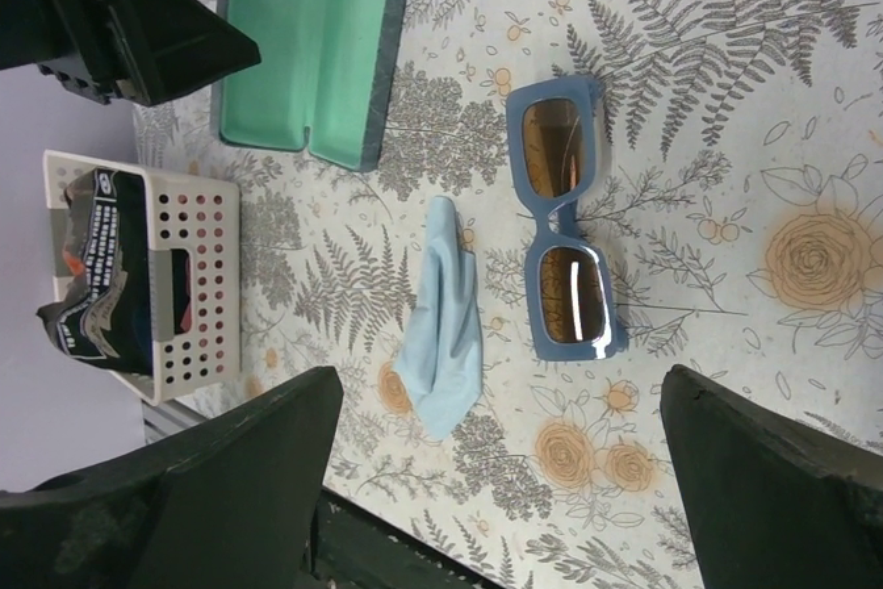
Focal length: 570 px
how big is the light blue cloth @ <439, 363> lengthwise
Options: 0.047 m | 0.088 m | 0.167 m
0.167 m
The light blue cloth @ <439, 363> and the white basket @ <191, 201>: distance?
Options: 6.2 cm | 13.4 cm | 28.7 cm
28.7 cm
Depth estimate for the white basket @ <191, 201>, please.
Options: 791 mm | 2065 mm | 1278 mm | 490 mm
490 mm
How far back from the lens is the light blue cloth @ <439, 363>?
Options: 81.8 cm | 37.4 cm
37.4 cm
